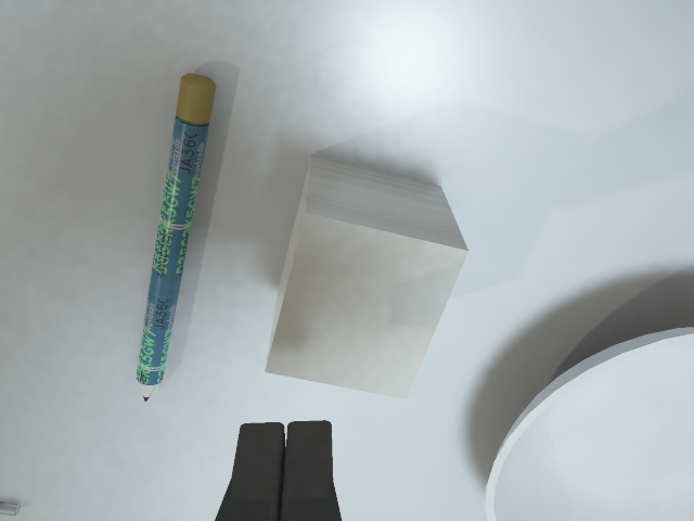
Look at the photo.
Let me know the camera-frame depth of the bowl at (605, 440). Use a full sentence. From the viewpoint of this photo, the bowl at (605, 440) is 8.8 inches away.
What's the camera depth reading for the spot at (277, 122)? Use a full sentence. From the lens, the spot at (277, 122) is about 6.5 inches away.
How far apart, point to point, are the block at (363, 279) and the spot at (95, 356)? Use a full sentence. Measured in 3D, the distance from the block at (363, 279) to the spot at (95, 356) is 4.5 inches.
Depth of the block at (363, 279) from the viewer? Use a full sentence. From the viewpoint of this photo, the block at (363, 279) is 5.6 inches away.
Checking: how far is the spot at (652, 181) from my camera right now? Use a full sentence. By my estimate, the spot at (652, 181) is 6.9 inches from the camera.
